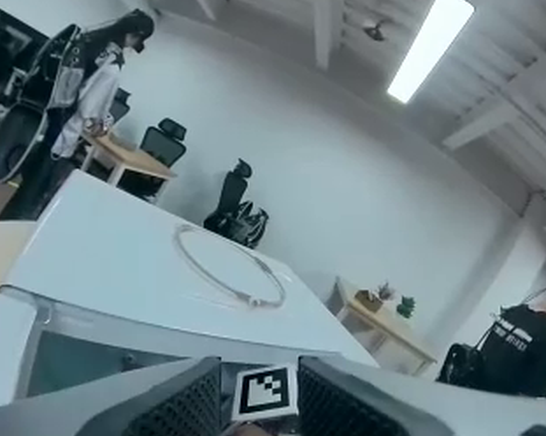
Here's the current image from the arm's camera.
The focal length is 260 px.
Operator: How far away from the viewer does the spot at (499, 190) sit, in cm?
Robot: Estimated at 269 centimetres.
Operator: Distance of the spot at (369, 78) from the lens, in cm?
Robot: The spot at (369, 78) sits about 289 centimetres away.
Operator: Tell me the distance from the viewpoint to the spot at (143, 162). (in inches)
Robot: About 84 inches from the camera.
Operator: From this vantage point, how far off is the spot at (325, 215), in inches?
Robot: About 119 inches from the camera.
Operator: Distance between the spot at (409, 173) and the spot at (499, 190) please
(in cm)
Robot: That's roughly 120 centimetres.
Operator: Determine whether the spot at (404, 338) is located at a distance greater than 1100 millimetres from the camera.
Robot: Yes
